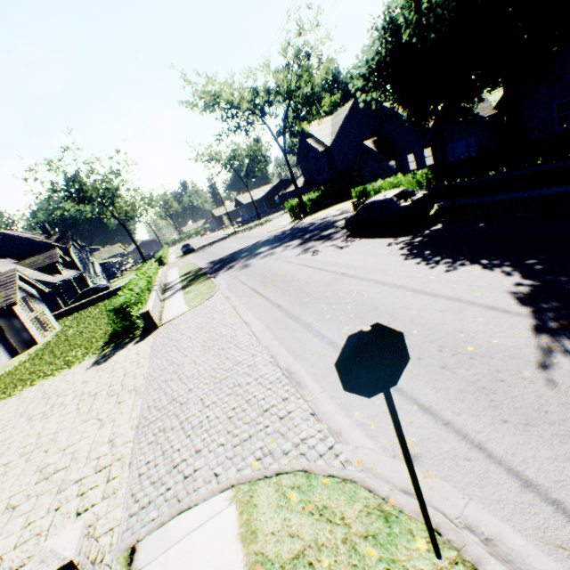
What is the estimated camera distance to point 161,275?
2600 cm

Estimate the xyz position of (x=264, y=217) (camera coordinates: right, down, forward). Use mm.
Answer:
(-4493, -15078, 63906)

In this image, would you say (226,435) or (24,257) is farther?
(24,257)

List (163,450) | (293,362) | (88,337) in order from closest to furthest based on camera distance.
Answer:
(163,450), (293,362), (88,337)

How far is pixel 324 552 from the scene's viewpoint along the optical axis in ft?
9.22

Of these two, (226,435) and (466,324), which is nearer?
(226,435)

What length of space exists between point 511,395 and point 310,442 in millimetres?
2755

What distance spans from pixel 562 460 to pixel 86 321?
84.2 feet

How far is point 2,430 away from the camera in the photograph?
28.2 feet

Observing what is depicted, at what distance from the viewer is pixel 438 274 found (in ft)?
25.1

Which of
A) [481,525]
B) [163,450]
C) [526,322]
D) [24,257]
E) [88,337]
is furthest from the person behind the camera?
[24,257]

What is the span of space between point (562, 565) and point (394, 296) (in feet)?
18.2

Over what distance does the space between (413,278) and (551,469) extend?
560 centimetres

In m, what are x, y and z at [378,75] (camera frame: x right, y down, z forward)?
(4.32, -9.73, 13.22)

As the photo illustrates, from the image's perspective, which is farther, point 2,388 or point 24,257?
point 24,257

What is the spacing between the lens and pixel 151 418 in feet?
20.6

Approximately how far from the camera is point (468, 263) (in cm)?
763

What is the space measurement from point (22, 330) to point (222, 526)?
2361cm

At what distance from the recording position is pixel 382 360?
1.95 meters

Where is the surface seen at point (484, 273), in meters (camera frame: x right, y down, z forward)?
(4.78, -0.27, 6.81)

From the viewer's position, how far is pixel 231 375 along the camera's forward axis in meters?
6.62

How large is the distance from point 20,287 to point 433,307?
27164mm

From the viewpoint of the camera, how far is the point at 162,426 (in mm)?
5840
